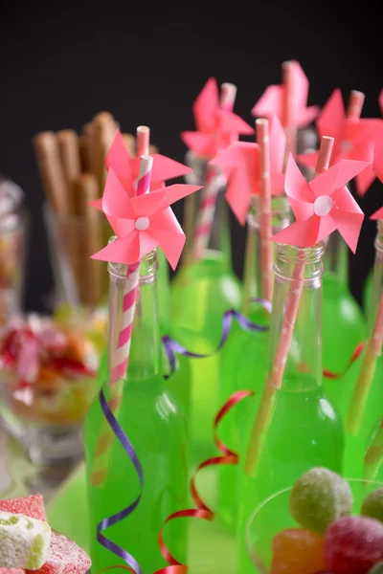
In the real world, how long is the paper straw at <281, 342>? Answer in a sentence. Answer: I'd put the paper straw at <281, 342> at 18.1 cm.
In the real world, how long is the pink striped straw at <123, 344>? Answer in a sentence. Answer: I'd put the pink striped straw at <123, 344> at 17.5 cm.
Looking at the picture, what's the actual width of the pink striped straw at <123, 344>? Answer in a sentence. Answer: My estimate is 0.6 cm.
